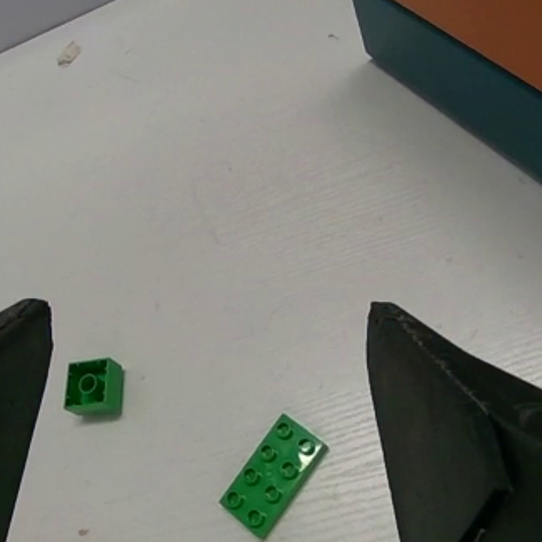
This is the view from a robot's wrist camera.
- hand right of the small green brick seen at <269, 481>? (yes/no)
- no
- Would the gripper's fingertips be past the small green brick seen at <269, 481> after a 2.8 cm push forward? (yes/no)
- no
